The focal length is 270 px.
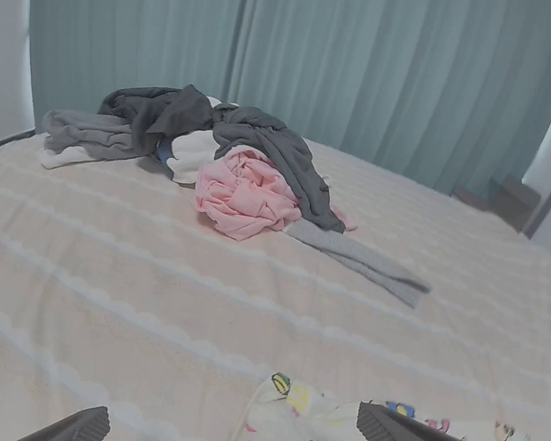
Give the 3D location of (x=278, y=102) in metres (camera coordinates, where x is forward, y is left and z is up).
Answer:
(1.402, -0.026, 0.626)

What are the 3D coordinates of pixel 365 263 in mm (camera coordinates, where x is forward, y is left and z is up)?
(385, -134, -59)

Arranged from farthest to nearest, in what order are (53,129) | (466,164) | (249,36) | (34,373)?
1. (466,164)
2. (249,36)
3. (53,129)
4. (34,373)

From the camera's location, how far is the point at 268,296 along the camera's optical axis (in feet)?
0.914

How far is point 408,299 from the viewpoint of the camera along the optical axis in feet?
1.165

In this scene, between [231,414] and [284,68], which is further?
[284,68]

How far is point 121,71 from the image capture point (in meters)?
1.373

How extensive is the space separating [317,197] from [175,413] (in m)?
0.363

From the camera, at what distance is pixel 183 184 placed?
1.511 ft

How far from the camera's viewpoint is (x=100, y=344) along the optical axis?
0.550ft

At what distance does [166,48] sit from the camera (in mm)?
1310

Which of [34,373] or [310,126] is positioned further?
[310,126]

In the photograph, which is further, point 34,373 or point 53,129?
point 53,129

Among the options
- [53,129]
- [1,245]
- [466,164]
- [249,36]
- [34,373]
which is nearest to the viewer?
[34,373]

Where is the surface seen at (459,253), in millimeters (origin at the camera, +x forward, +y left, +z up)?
(602, -460, -61)

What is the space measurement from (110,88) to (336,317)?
6.017ft

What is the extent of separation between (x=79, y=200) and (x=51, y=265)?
153 millimetres

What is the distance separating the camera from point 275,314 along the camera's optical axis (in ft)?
0.849

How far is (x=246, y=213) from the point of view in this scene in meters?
0.368

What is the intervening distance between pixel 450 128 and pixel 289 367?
1573 mm

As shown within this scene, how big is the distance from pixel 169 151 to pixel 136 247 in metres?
0.224

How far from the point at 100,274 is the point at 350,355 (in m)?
0.270

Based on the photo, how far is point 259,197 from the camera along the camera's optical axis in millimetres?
371
